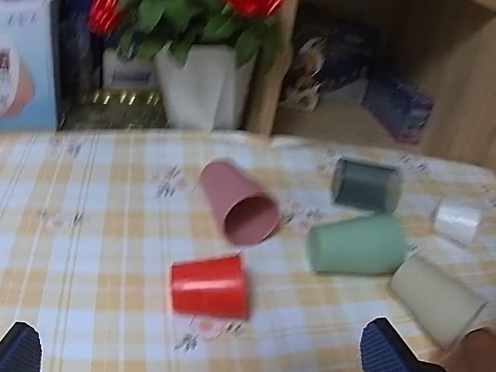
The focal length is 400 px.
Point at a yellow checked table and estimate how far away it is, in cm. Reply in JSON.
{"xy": [20, 245], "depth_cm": 42.3}
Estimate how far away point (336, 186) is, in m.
0.542
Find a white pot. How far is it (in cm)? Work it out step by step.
Position in the image: (206, 89)
Edge pixels: (161, 88), (248, 88)
Apparent size = 248 - 161 = 87 px
Real size ≈ 14.0 cm
Distance from the camera = focal length * real size / apparent size = 400 * 14.0 / 87 = 64.4 cm
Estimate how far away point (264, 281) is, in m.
0.423
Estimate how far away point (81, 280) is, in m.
0.397
